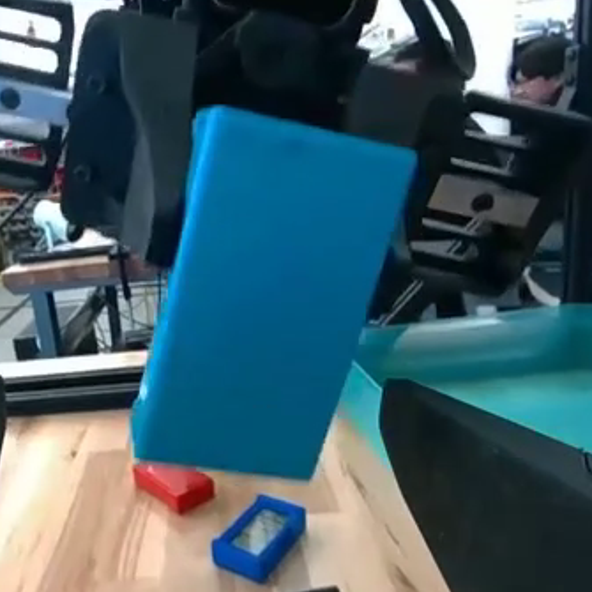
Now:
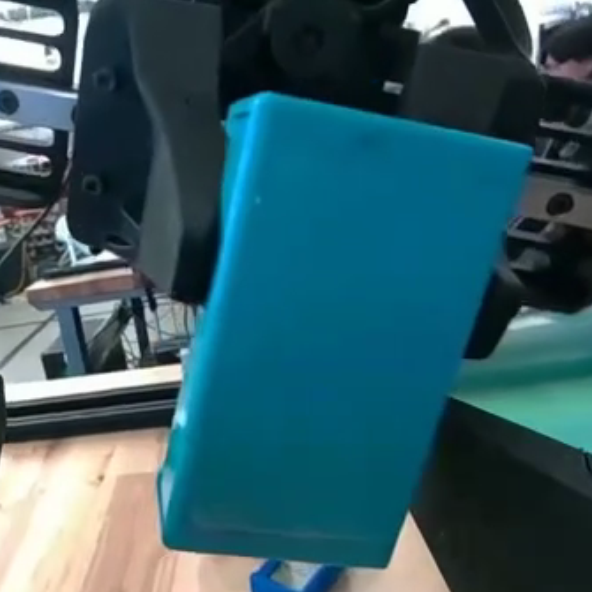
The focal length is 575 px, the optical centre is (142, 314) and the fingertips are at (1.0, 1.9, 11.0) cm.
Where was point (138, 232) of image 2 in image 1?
[121, 214]
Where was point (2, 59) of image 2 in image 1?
[6, 59]
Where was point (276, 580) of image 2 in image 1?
[236, 546]
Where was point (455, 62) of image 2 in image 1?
[390, 80]
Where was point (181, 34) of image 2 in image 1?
[163, 48]
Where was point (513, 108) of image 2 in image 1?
[435, 120]
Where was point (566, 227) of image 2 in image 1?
[491, 223]
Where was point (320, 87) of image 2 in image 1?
[283, 96]
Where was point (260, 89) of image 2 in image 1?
[218, 102]
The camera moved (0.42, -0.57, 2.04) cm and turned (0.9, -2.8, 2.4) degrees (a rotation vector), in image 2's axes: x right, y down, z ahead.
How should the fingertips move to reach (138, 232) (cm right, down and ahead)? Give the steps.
In image 1: (121, 214)
Lens distortion: small
With the camera's turn undone = (121, 214) rotated by (-0.9, 2.8, -2.4) degrees = (145, 224)
Disparity in y = 224 - 232 = -8 px, too small to triangulate
Estimated depth ≈ 13.7 cm
Right of the camera = (x - centre x) * depth / focal length = (138 - 142) * 13.7 / 575 = -0.1 cm
Down from the camera = (y - centre y) * depth / focal length = (232 - 314) * 13.7 / 575 = -2.0 cm
From the fingertips = (right, down, depth) - fingertips = (-0.1, -2.0, 13.7) - (1.0, 1.9, 11.0) = (-1.1, -3.9, 2.7) cm
Between the fingers? no
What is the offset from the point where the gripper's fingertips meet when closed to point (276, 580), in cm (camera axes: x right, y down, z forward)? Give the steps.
In image 1: (236, 546)
Lens distortion: small
With the camera's turn undone = (236, 546) rotated by (-0.9, 2.8, -2.4) degrees = (276, 554)
Disparity in y = 554 - 580 = -26 px
Pixels from centre = 554 - 314 = 240 px
Depth = (focal length * move down - pixels from centre * move ahead) / disparity = (575 * (-0.57) - 240 * 2.04) / (-26) = (-327.75 - 489.6) / (-26) = -817.35 / (-26) = 31.4 cm
Right of the camera = (x - centre x) * depth / focal length = (276 - 142) * 31.4 / 575 = 7.3 cm
Down from the camera = (y - centre y) * depth / focal length = (580 - 314) * 31.4 / 575 = 14.5 cm
From the fingertips = (right, down, depth) - fingertips = (7.3, 14.5, 31.4) - (1.0, 1.9, 11.0) = (6.3, 12.6, 20.4) cm
Between the fingers? no
